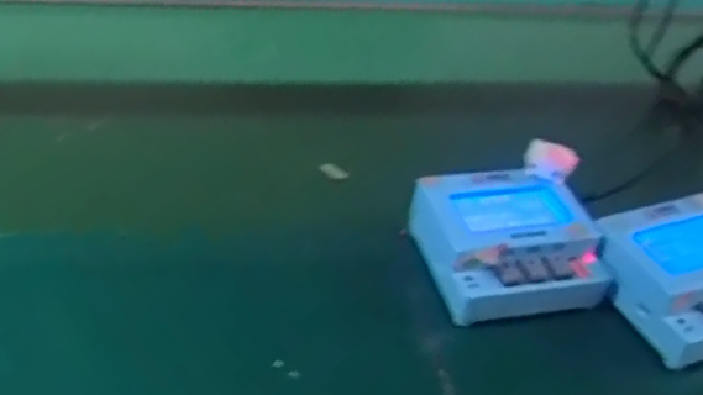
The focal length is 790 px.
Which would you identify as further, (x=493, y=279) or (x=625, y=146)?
(x=625, y=146)

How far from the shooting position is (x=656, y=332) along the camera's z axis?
487 millimetres

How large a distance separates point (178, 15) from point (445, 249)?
34.37 inches

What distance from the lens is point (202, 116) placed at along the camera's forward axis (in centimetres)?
68.5

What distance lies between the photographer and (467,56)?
1.163 metres

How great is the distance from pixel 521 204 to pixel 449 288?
7.6 cm

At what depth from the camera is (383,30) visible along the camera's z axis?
4.285ft

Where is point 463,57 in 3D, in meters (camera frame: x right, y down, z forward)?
(0.167, -0.208, 1.172)

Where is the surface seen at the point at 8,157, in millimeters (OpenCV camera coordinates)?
(-310, -36, 711)

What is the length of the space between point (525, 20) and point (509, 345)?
59.3 cm

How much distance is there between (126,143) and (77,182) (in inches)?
2.29

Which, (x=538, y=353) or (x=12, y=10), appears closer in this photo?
(x=538, y=353)

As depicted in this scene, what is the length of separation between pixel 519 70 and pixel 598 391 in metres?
0.655

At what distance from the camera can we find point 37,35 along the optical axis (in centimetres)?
123.8

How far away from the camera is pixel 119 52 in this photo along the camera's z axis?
50.17 inches

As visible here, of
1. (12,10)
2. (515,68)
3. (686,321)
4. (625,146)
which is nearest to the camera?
(686,321)

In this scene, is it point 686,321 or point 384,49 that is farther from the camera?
point 384,49

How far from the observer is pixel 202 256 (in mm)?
646

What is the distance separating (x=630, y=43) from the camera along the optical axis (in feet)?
2.578

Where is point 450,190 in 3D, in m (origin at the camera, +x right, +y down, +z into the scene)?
(0.065, -0.004, 0.517)

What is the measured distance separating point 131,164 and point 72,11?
66.9 centimetres

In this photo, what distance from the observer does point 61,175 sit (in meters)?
0.684

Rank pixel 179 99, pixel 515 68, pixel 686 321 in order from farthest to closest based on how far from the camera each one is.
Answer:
pixel 515 68, pixel 179 99, pixel 686 321
